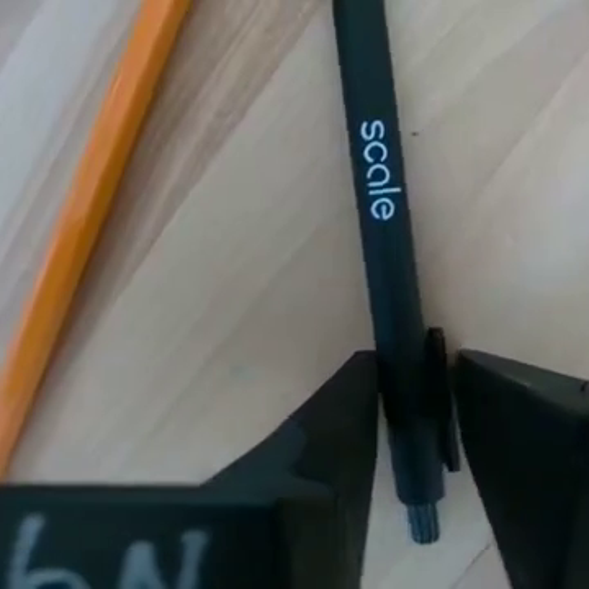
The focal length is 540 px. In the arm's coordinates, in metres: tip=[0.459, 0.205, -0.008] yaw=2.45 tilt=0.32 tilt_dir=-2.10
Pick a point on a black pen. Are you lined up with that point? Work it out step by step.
Black pen: at (382, 246)
Where the gripper would land: (420, 383)
Error right in the image ~ -0.007 m
Error up in the image ~ 0.028 m
Image right, in the arm's axes = (cos(yaw), sin(yaw)) = (cos(2.45), sin(2.45)) = (-0.770, 0.638)
Image up, in the arm's axes = (-sin(yaw), cos(yaw)) = (-0.638, -0.770)
Move = error right * image right + error up * image up = -0.007 * (-0.770, 0.638) + 0.028 * (-0.638, -0.770) = (-0.012, -0.026) m
Target = tip + move = (0.459, 0.205) + (-0.012, -0.026) = (0.447, 0.179) m
Length of the move = sqrt((-0.012)**2 + (-0.026)**2) = 0.029 m
Lined up (within 0.02 m)? 0.029 >= 0.02, so no
